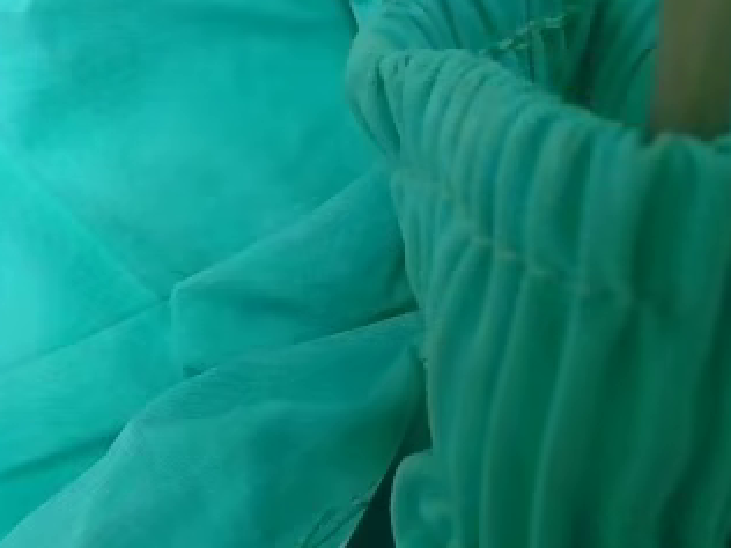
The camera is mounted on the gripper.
Do you think pixel (565, 42) or pixel (52, 463) is closer to the camera?
Answer: pixel (565, 42)
Please report the distance between the lens and pixel (163, 408).
Answer: 9.6 cm
Compute the depth of pixel (253, 347) in camera coordinates.
Answer: 10.1 cm
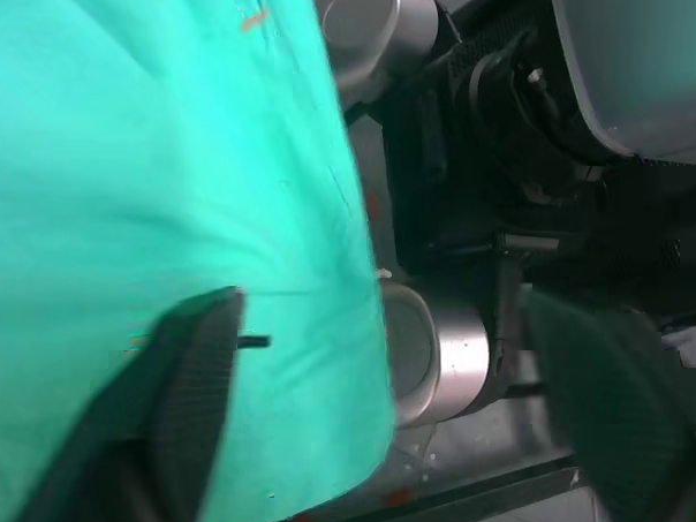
Do you think pixel (133, 464) or pixel (362, 10) is closer to the camera?
Answer: pixel (133, 464)
Please report the distance between the lens and pixel (394, 65).
Answer: 32.3 cm
Compute the depth of pixel (642, 98) in camera coordinates.
Answer: 14.3 cm
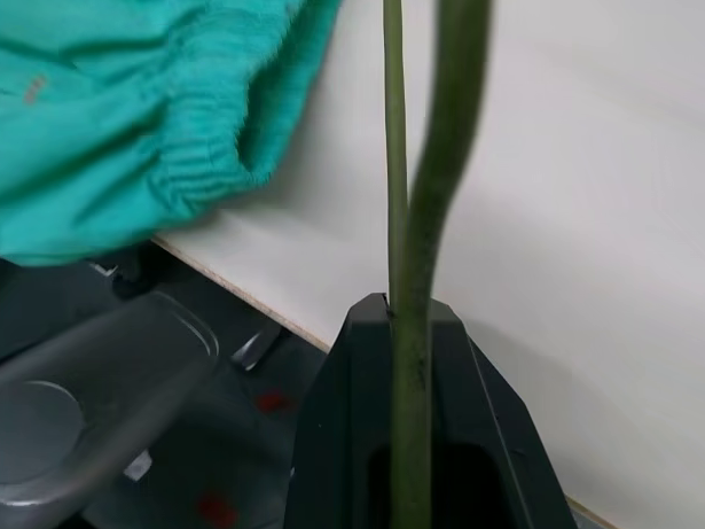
Do you think pixel (318, 294) or pixel (87, 174) is closer to the camera?
Answer: pixel (87, 174)
Please report the distance between the lens and pixel (601, 465).
Answer: 13.9 cm
Compute the depth of pixel (52, 401) in camera coordinates.
Answer: 24.6 cm
